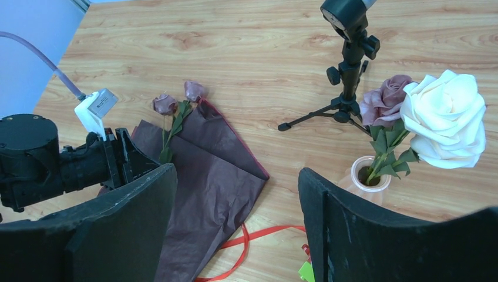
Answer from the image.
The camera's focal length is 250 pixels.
**Question:** Estimate the left/right move needed to align the gripper with the cream rose.
(a) left: 4.9 in (b) right: 4.9 in
**Answer:** b

**Question:** gripper has to go right for the black tripod?
(a) Yes (b) No
**Answer:** a

**Question:** I want to know how far the vase is from the camera.
(a) 5.4 in (b) 10.8 in (c) 2.7 in (d) 1.3 in
**Answer:** b

**Question:** How much do the fingers need to go left or right to get in line with the vase?
(a) right: 5.7 in (b) left: 5.7 in
**Answer:** a

